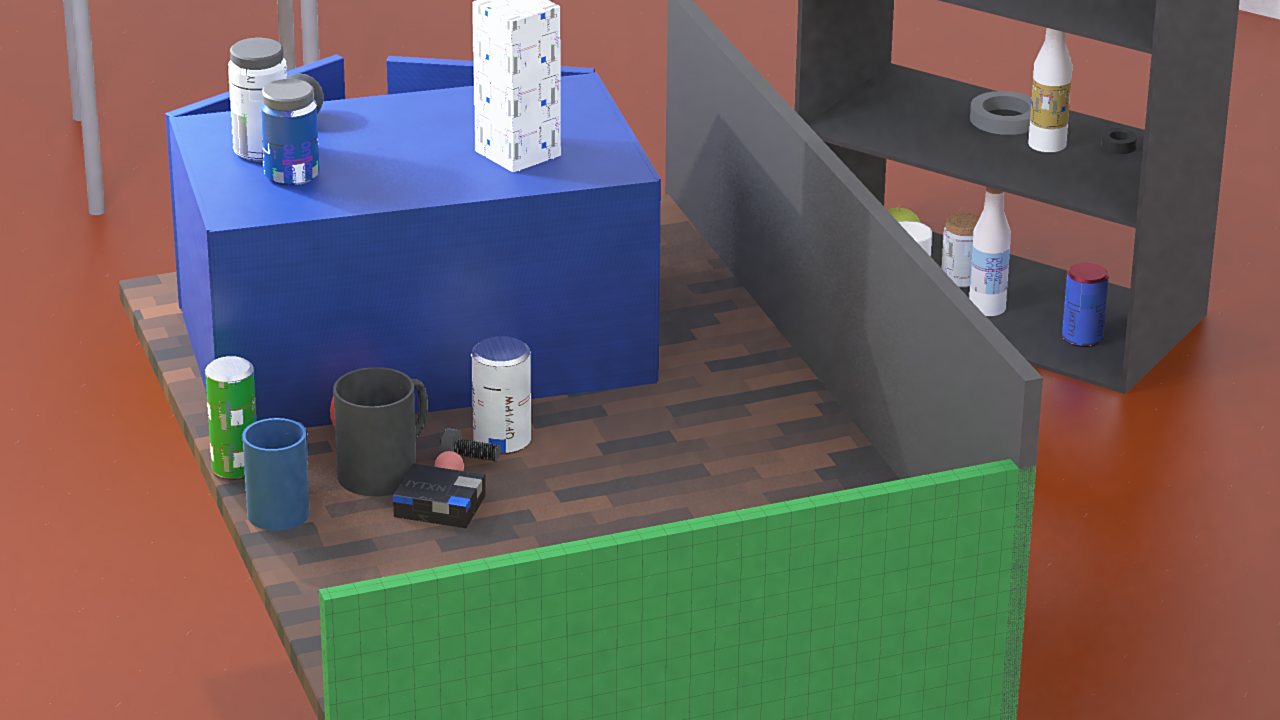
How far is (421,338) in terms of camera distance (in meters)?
3.838

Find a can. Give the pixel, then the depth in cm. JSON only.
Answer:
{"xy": [229, 413], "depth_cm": 370.9}

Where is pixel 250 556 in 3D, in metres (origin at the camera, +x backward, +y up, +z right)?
(-3.622, -0.213, -0.422)

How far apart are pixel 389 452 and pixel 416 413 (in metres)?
0.187

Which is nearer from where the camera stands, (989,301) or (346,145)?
(346,145)

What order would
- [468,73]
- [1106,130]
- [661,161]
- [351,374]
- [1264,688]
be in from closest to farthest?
[351,374] → [468,73] → [1264,688] → [1106,130] → [661,161]

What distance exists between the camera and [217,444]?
147.02 inches

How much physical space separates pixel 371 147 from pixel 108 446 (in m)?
1.330

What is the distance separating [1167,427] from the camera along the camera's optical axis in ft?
16.857

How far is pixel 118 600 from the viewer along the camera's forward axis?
470.3 cm

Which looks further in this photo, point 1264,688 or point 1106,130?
point 1106,130

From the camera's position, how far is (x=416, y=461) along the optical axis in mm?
3794

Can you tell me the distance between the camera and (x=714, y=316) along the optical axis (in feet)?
13.432

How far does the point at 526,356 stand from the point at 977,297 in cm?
178.8

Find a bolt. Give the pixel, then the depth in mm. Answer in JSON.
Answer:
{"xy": [467, 447], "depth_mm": 3775}

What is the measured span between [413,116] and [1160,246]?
1625 mm

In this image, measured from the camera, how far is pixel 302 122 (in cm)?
376.2

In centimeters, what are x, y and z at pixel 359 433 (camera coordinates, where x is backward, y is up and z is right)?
(-369.0, -8.1, -31.0)

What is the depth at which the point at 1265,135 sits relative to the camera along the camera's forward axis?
6035 millimetres
